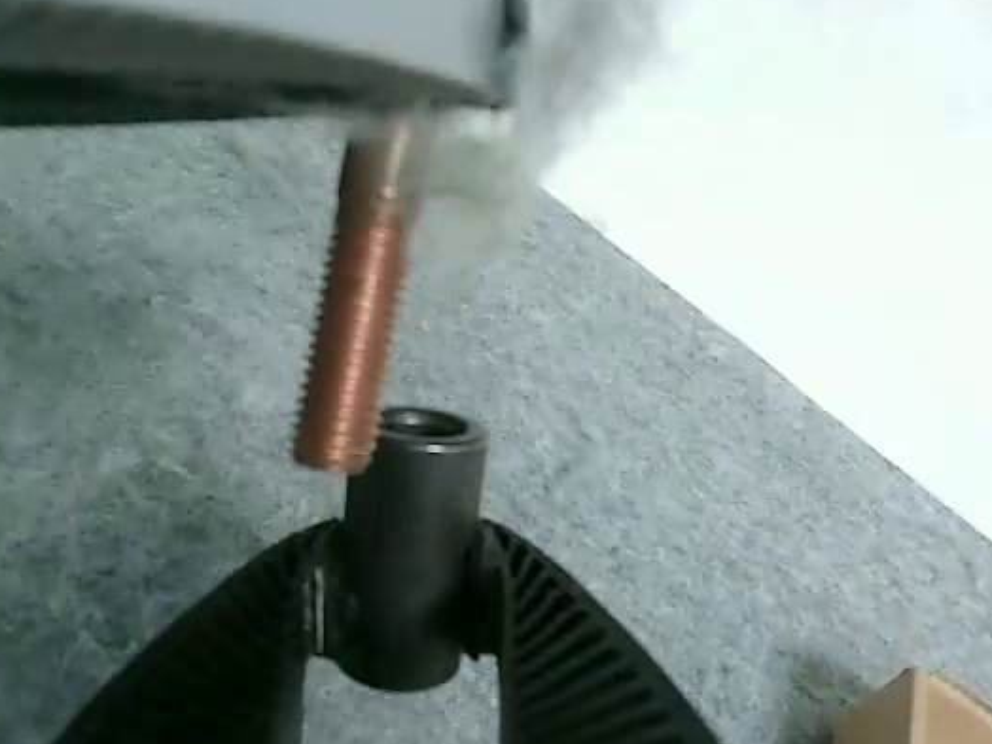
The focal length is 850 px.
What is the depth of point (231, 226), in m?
0.33
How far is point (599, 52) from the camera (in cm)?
44.5
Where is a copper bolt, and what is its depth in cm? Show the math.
Position in the image: (368, 256)
Edge pixels: (330, 471), (390, 124)
Size in pixels = sqrt((390 - 330)**2 + (471 - 124)**2) = 352 px
True size ~ 4.1 cm
Depth = focal length * true size / size in pixels = 850 * 4.1 / 352 = 9.9 cm
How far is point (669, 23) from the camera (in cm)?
42.3
